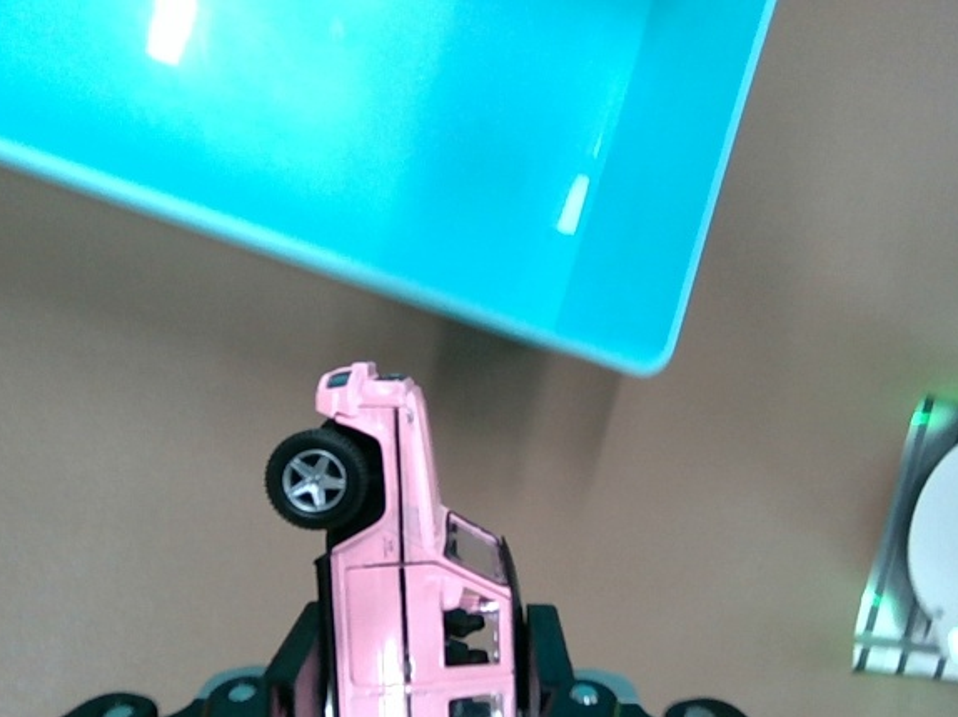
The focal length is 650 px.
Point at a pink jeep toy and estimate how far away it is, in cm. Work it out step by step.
Location: (418, 601)
Edge pixels: (321, 595), (511, 567)
Span in the image = sqrt((511 - 321)^2 + (595 - 567)^2) = 192 px
Real span ≈ 4.2 cm
Depth = focal length * real span / span in the image = 650 * 4.2 / 192 = 14.2 cm
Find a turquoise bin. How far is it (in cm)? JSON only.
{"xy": [503, 165], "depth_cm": 33.6}
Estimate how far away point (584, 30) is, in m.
0.343
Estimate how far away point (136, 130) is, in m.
0.284
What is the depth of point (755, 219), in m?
0.388
